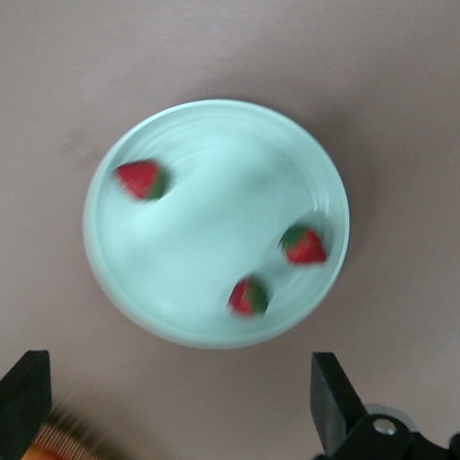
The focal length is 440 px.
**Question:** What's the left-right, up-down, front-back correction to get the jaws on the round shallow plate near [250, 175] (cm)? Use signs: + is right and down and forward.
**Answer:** 4.1, -6.1, 18.6

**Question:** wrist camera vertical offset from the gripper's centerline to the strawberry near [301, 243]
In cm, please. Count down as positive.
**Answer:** -0.9

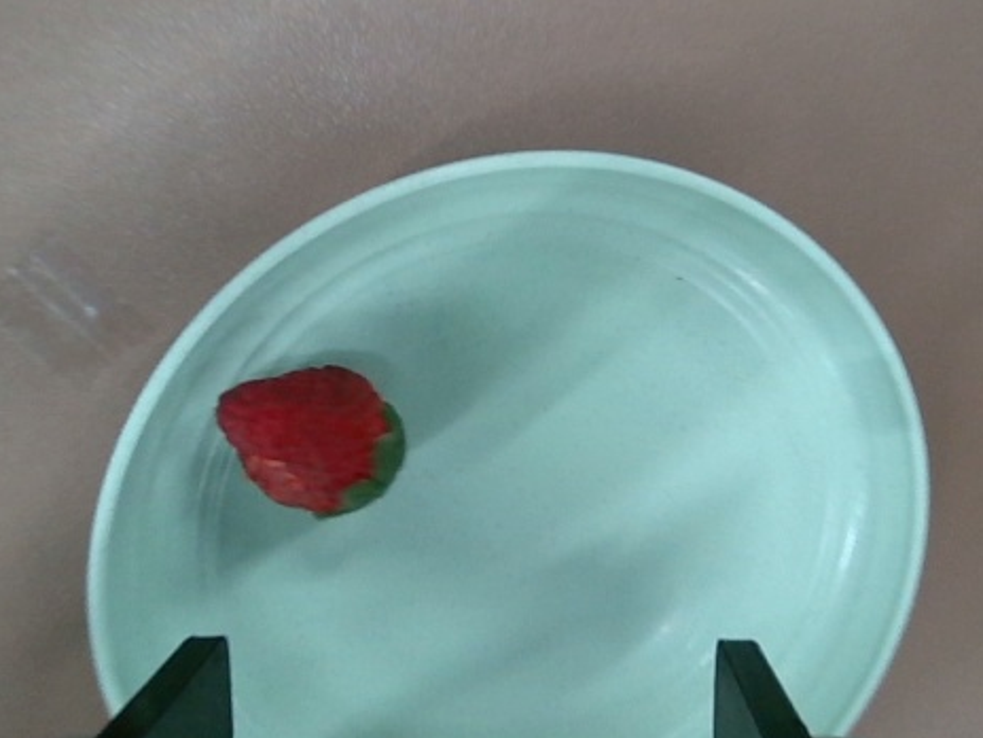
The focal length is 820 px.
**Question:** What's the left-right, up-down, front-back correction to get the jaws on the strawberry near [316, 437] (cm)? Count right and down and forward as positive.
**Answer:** -3.4, -4.2, 1.1

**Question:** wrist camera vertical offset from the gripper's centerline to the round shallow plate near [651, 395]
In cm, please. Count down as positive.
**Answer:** -4.5

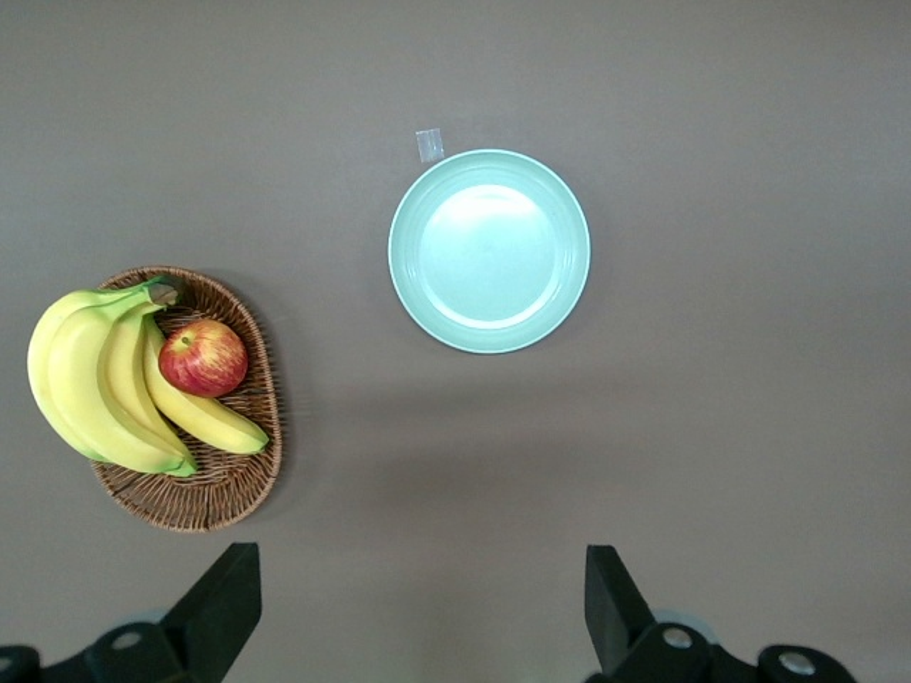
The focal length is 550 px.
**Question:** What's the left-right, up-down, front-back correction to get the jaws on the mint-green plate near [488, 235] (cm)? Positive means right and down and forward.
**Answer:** 3.9, -14.0, 40.8

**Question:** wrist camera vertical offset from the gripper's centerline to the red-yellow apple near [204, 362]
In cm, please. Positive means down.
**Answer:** -1.7

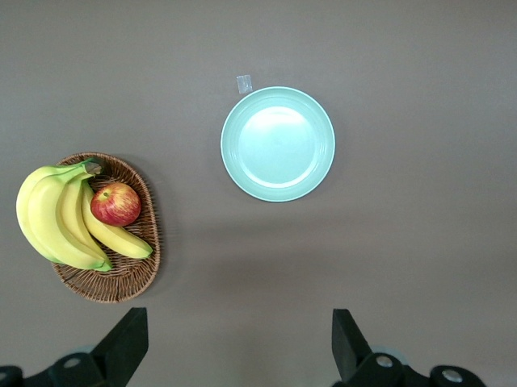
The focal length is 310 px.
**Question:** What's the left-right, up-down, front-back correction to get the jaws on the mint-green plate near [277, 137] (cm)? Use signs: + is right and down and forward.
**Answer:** 3.9, -13.4, 41.0

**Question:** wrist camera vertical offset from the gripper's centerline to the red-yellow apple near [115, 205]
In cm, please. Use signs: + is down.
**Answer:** -1.7

